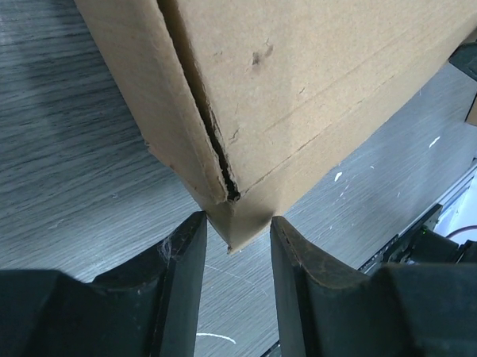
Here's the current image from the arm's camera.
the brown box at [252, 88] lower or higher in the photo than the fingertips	higher
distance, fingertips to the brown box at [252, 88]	8 centimetres
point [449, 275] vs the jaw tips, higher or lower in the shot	lower
